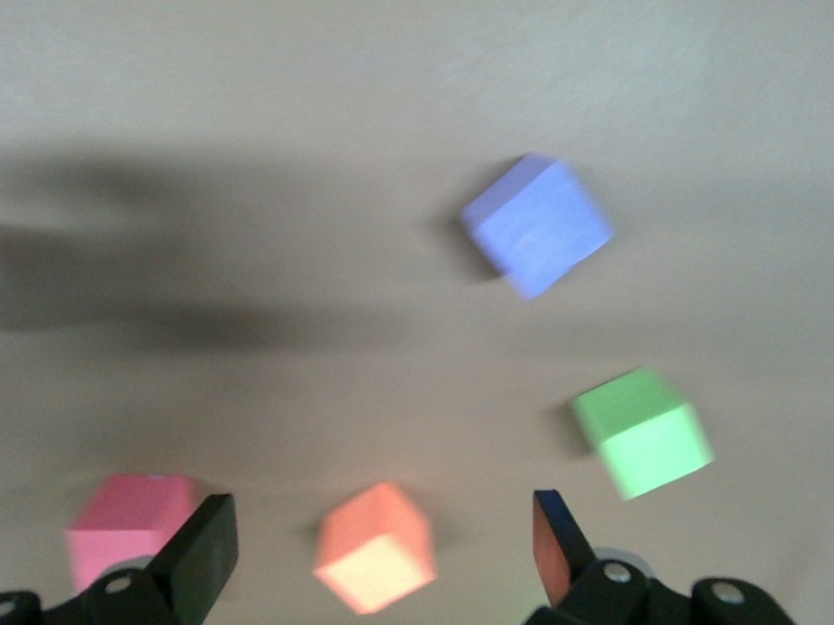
Prompt: If this camera image were flipped horizontally once, which side of the green cube at [643, 431] would the orange cube at [375, 547] be on: left or right?
Response: Right

Prompt: Which direction, right or left as seen by the camera, moves the purple block at [537, 224] horizontally farther from the orange cube at [375, 547]?
Response: Right

Prompt: If a robot asked for the leftmost of the pink-red block at [130, 527] and the purple block at [537, 224] picked the pink-red block at [130, 527], did it make a mistake?
Response: No

Prompt: Along the image's horizontal, which way should someone push the green cube at [643, 431] to move it toward the pink-red block at [130, 527], right or left?
Response: Left

